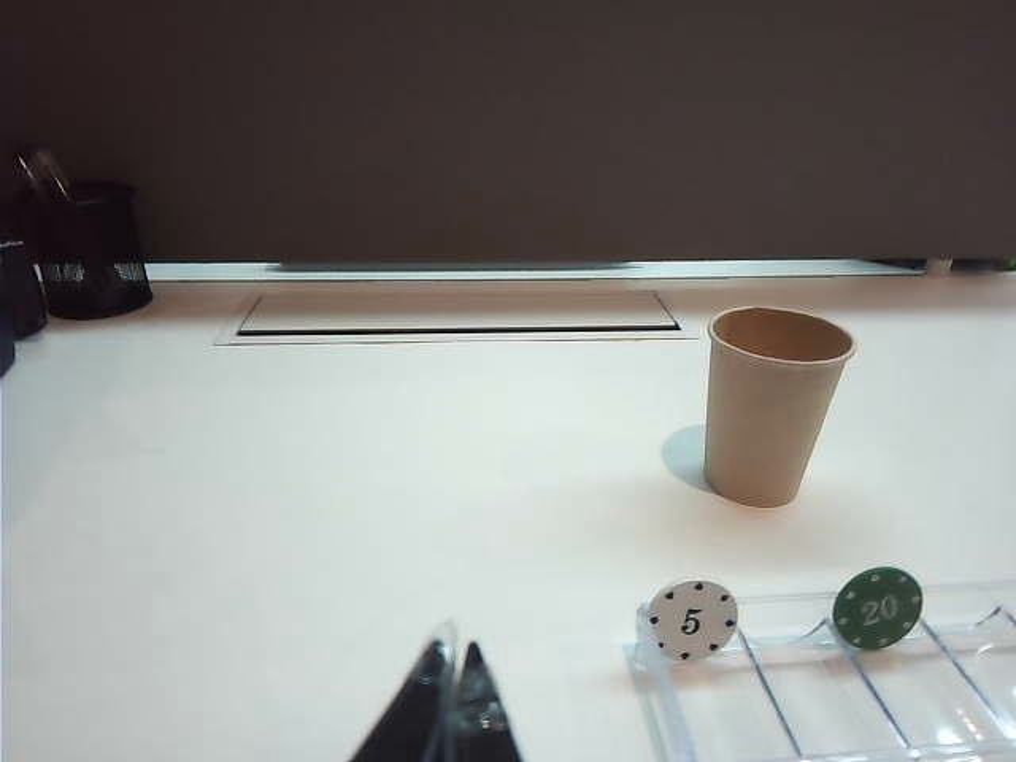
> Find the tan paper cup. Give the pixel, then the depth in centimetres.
x=772, y=405, 36.2 cm
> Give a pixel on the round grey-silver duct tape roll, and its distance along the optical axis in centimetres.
I can't spot any round grey-silver duct tape roll.
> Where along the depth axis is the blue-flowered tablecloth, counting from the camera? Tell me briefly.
I can't tell, because I don't see any blue-flowered tablecloth.
